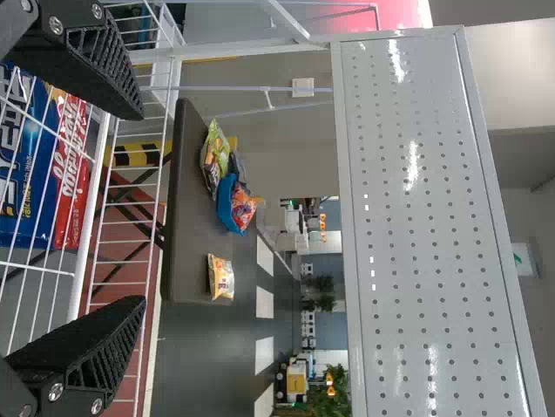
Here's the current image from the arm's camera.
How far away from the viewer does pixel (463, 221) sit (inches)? Roughly 15.7 inches.
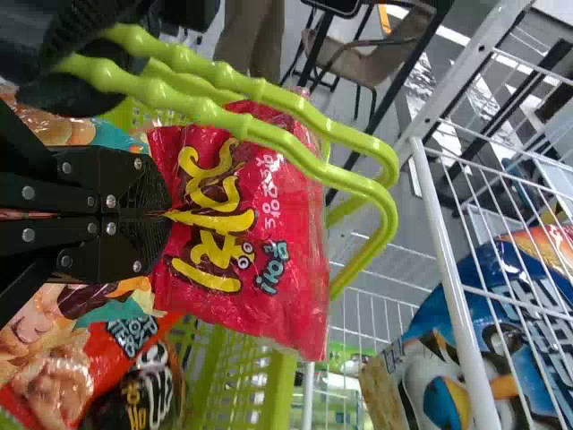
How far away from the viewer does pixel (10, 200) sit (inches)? Roughly 3.7 inches.
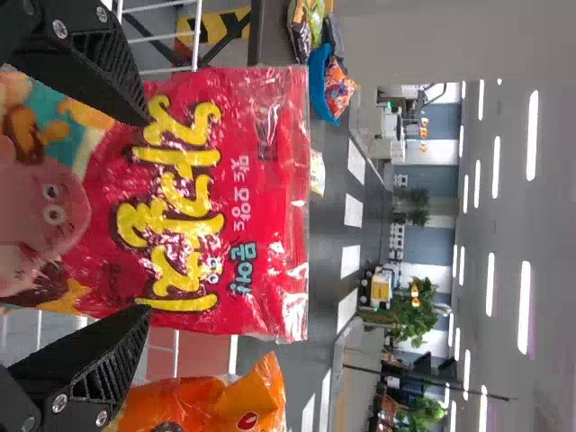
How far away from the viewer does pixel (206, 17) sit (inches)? Roughly 66.9 inches.
